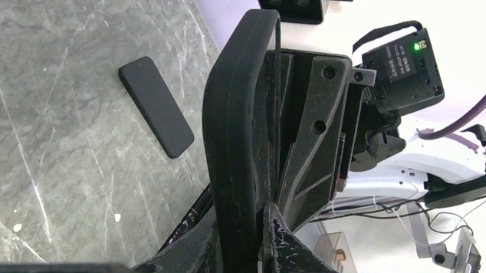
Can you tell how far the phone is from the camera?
Around 46.8 centimeters.
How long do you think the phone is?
I'd put the phone at 14.7 centimeters.
